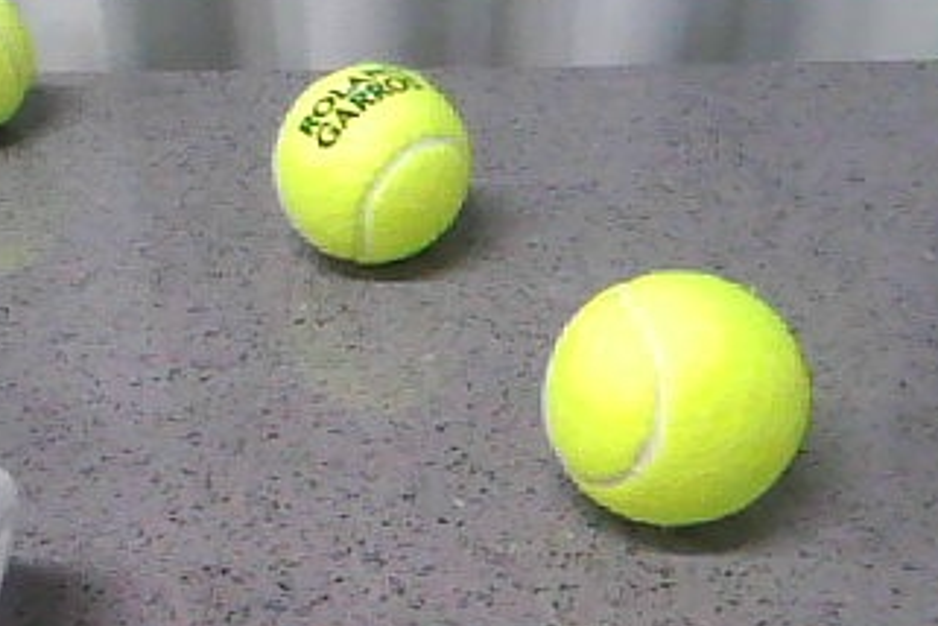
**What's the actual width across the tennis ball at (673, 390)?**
2.6 inches

